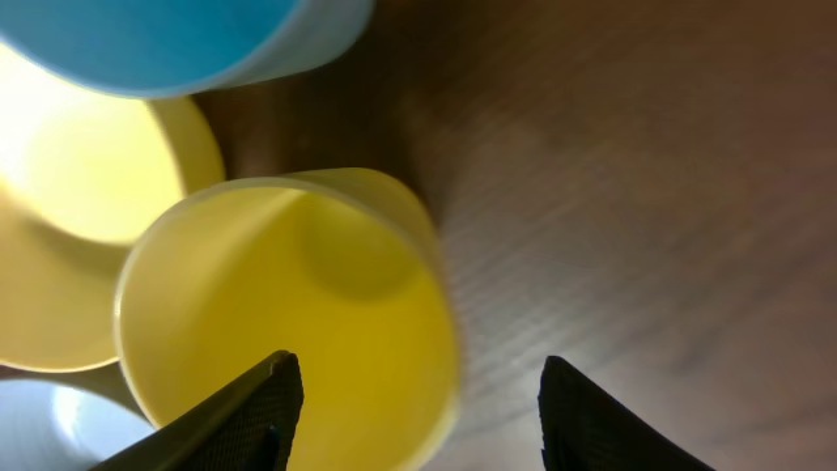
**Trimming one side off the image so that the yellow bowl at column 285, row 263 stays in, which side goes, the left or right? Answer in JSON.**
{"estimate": "right"}

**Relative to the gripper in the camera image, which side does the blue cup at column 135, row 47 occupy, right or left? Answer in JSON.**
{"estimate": "left"}

